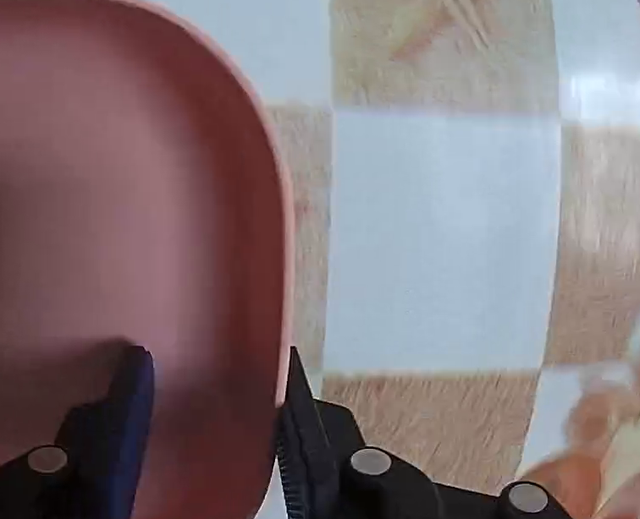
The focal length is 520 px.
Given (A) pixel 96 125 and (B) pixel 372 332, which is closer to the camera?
(A) pixel 96 125

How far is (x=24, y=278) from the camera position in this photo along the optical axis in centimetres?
11.8

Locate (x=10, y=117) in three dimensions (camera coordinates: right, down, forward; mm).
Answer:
(-75, -35, 109)

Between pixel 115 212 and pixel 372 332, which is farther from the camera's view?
pixel 372 332

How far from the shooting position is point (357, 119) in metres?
0.17

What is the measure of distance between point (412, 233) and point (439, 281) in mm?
20

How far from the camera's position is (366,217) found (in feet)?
0.59

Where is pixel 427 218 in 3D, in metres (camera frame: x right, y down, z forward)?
(0.038, -0.014, 0.182)

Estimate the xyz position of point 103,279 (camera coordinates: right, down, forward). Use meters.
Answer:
(-0.053, 0.005, 0.122)

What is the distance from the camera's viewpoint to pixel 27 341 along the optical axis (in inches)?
4.77

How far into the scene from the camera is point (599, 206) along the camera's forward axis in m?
0.19

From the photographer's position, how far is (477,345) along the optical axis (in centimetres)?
19.2

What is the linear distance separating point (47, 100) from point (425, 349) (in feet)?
0.49

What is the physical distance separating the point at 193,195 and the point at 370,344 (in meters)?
0.09

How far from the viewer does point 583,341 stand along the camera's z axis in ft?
0.65

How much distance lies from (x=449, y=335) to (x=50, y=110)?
0.502 ft

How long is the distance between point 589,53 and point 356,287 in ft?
0.43

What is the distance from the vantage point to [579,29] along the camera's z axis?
174 mm

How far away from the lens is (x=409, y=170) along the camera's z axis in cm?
17.8

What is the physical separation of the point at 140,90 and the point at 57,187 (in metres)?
0.03

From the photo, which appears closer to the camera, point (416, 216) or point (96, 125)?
point (96, 125)
